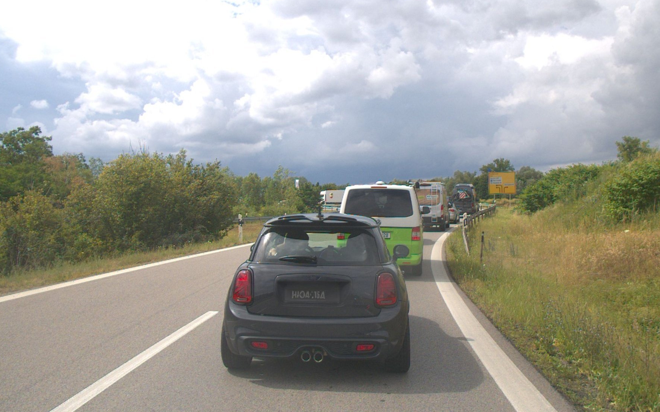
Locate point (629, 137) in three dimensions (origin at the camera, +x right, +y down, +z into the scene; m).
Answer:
(36.87, -8.09, 74.10)

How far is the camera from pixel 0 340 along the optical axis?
22.7ft

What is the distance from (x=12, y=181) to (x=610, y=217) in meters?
59.6

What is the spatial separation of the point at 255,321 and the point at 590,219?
965 inches

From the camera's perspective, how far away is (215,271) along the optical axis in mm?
13868

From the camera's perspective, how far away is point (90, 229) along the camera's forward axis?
27634 millimetres

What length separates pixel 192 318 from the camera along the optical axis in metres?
8.25

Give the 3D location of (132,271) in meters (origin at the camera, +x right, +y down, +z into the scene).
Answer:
(-4.48, 1.42, 13.80)

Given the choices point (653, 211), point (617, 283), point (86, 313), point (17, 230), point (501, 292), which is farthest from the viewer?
point (653, 211)

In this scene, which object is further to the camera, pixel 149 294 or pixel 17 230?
pixel 17 230

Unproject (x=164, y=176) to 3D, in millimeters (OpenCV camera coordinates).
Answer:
(-7541, -1294, 27810)

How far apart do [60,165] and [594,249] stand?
201ft

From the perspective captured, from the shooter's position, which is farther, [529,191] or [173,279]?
[529,191]

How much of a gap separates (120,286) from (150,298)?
5.18 ft

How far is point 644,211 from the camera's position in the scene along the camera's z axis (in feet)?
76.3

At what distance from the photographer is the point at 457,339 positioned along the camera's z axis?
712 cm

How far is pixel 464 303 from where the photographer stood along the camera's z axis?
9628mm

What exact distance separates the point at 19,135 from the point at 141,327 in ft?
254

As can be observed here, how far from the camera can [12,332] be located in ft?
24.0

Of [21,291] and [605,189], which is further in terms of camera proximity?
[605,189]

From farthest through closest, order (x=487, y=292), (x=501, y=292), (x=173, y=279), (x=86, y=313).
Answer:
(x=173, y=279)
(x=487, y=292)
(x=501, y=292)
(x=86, y=313)

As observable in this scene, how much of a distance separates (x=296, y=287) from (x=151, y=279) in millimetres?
7911

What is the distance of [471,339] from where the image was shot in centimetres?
694
